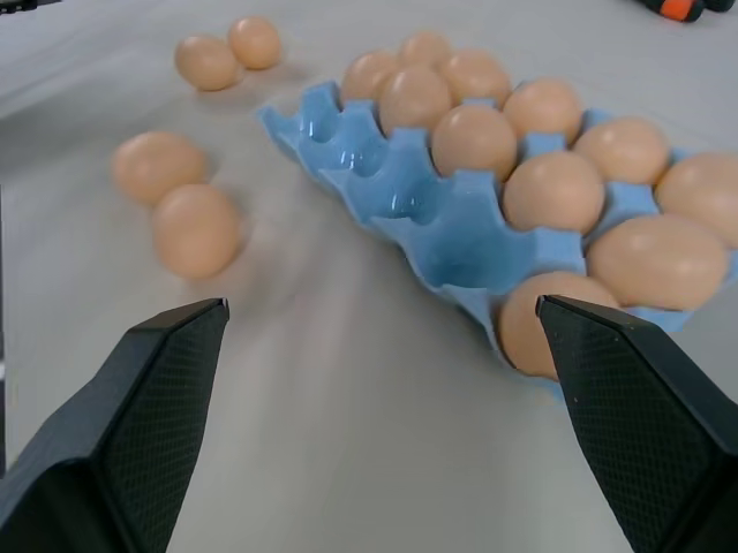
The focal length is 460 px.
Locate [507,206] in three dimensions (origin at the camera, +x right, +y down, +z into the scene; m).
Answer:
(0.064, -0.031, 0.203)

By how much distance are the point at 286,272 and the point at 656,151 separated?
7.13 inches

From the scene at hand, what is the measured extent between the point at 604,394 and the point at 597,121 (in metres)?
0.195

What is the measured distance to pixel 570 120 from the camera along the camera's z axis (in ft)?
0.752

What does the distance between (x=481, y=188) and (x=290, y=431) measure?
135 millimetres

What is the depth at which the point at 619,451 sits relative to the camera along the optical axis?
0.073 metres

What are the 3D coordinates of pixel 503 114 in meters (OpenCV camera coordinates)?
(0.071, -0.082, 0.231)

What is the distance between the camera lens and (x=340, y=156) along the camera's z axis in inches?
10.54

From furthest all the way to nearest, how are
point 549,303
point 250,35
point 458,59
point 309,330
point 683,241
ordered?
point 250,35 → point 458,59 → point 309,330 → point 683,241 → point 549,303

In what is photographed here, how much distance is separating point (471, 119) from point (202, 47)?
0.755 ft

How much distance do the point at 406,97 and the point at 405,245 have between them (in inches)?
4.23

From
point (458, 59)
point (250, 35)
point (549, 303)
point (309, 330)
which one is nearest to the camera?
point (549, 303)

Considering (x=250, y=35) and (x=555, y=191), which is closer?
(x=555, y=191)

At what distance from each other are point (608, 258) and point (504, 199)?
54 millimetres

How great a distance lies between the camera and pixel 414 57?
300mm

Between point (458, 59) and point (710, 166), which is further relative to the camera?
point (458, 59)

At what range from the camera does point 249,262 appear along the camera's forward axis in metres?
0.237

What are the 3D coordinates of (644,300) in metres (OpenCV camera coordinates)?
(0.100, 0.009, 0.161)

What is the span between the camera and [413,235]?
0.653 ft

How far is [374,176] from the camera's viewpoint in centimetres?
24.0

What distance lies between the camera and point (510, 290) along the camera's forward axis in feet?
0.566

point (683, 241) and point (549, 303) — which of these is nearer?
point (549, 303)

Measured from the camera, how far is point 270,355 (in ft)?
0.646
